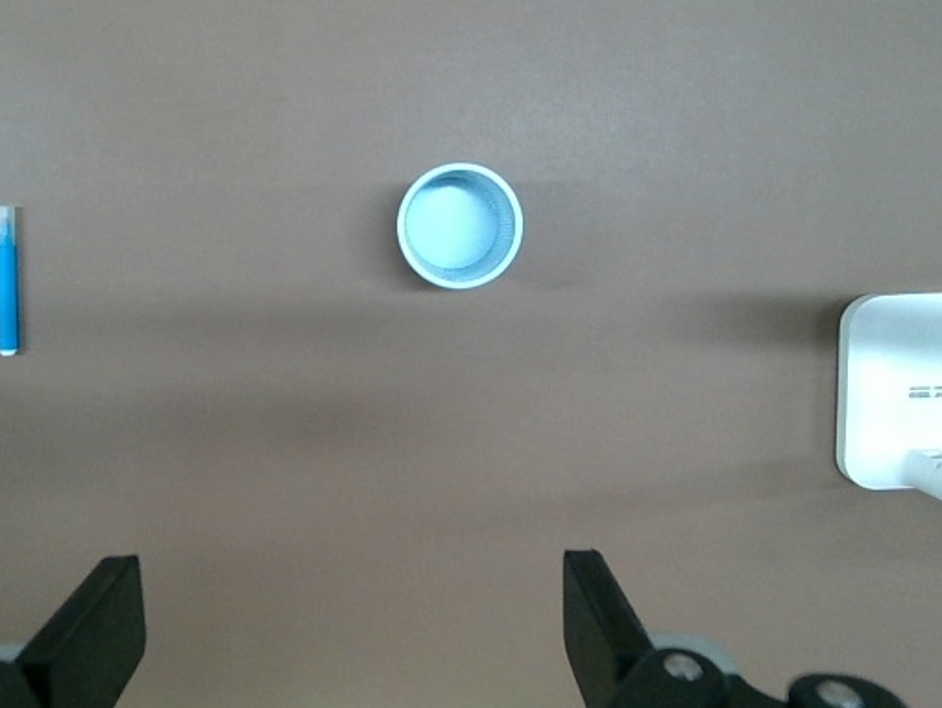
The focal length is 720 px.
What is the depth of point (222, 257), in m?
0.62
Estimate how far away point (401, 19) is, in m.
0.59
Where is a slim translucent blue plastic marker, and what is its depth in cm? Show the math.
Location: (4, 213)
Edges: (8, 206), (8, 355)
Size in pixels = 355 - 206 = 149 px
Real size: about 13.2 cm
Depth = focal length * real size / size in pixels = 720 * 13.2 / 149 = 63.8 cm
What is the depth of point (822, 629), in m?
0.64
